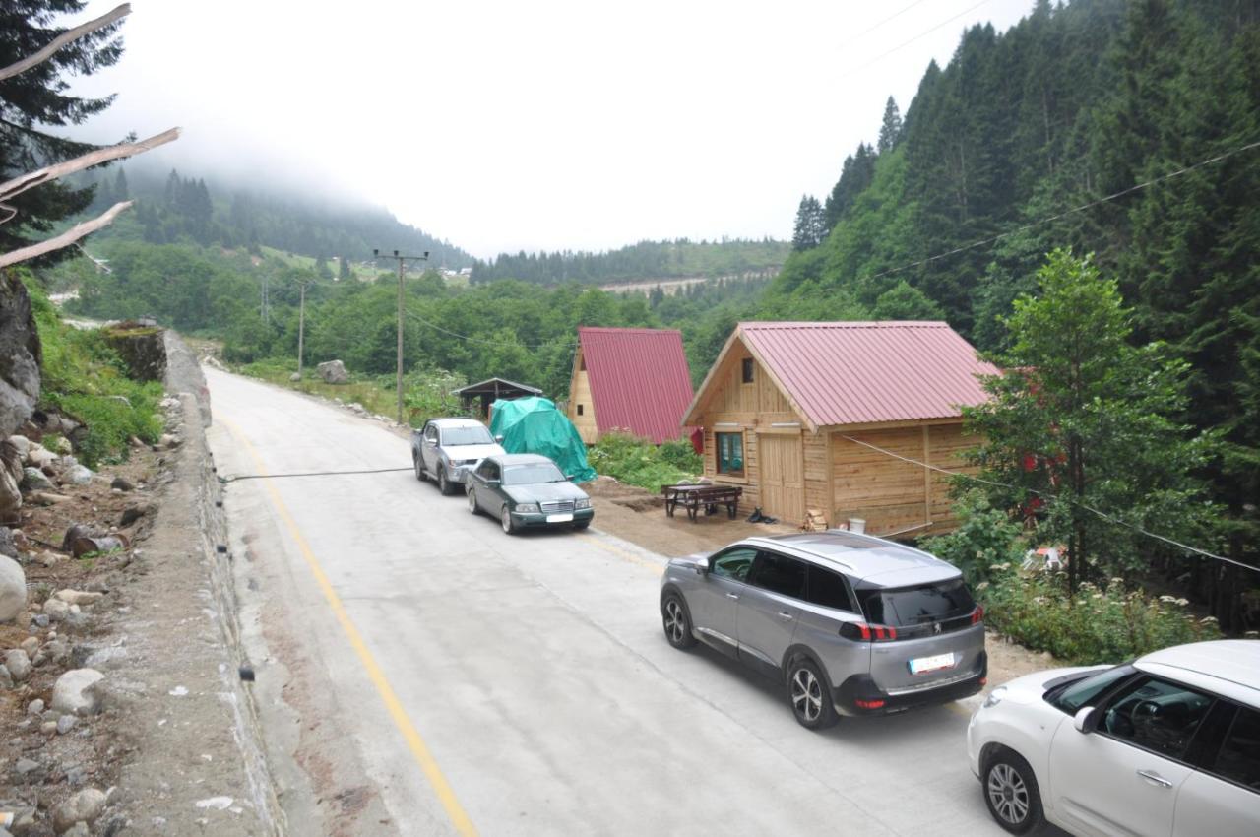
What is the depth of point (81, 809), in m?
4.301
